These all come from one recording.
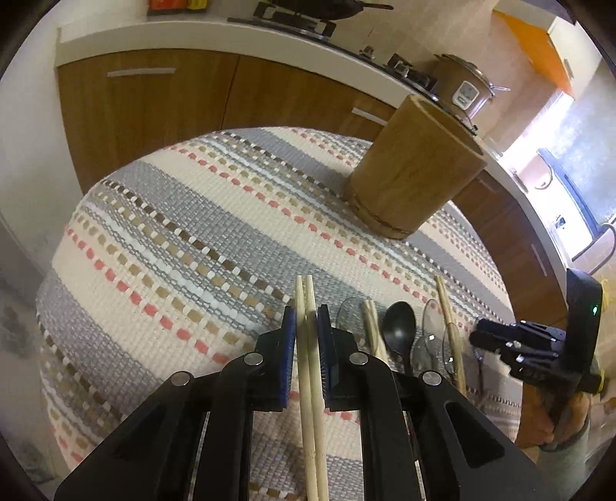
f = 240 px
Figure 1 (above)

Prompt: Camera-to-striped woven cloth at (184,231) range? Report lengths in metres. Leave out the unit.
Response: 0.154

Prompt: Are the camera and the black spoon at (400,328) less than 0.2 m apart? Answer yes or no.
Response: Yes

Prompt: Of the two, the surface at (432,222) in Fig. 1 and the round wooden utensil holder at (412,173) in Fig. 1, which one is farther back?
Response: surface at (432,222) in Fig. 1

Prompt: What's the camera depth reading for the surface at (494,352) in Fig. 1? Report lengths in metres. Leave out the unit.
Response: 0.173

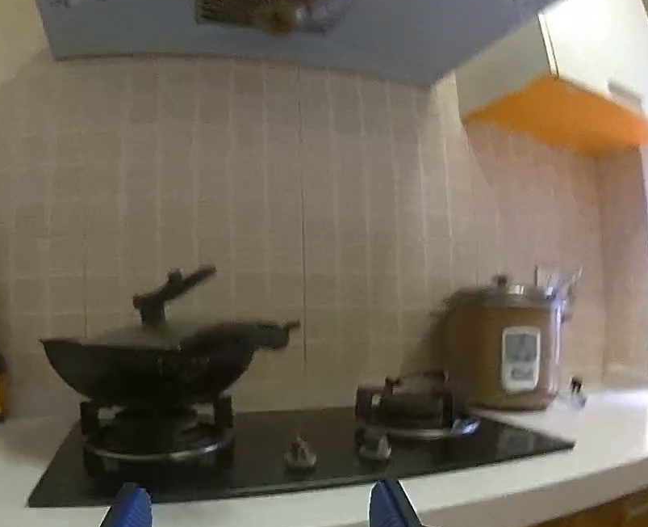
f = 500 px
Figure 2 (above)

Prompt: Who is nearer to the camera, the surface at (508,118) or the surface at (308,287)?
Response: surface at (308,287)

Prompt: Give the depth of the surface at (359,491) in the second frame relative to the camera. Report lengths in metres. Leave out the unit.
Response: 0.500

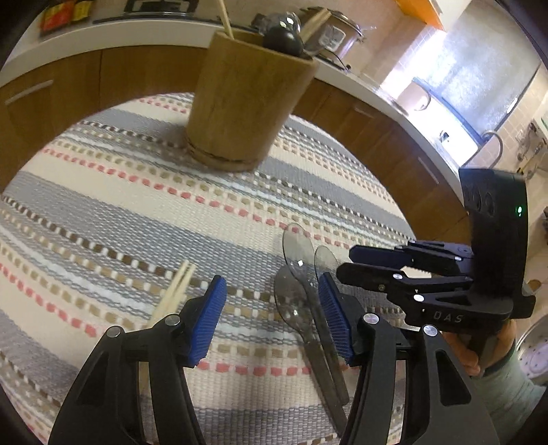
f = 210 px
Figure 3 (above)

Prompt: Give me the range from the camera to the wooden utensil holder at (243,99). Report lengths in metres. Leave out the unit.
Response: 0.137

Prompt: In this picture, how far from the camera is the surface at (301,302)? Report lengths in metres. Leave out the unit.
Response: 0.163

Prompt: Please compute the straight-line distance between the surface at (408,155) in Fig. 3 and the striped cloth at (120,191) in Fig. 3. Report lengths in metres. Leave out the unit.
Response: 0.999

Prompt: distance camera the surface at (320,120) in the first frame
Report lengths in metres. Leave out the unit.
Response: 0.415

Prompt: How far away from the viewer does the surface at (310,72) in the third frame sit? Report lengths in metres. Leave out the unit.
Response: 0.131

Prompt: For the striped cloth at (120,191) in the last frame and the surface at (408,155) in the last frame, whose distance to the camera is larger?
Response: surface at (408,155) in the last frame

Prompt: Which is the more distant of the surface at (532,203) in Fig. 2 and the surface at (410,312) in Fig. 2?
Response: surface at (532,203) in Fig. 2

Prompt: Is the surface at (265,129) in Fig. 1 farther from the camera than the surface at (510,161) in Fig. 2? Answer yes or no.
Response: No

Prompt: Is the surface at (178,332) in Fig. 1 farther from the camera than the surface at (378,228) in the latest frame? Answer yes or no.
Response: No

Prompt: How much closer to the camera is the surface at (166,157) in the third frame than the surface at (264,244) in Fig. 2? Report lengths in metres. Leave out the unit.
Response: 0.859

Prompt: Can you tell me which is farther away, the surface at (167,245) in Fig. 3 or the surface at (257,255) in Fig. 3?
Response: surface at (257,255) in Fig. 3

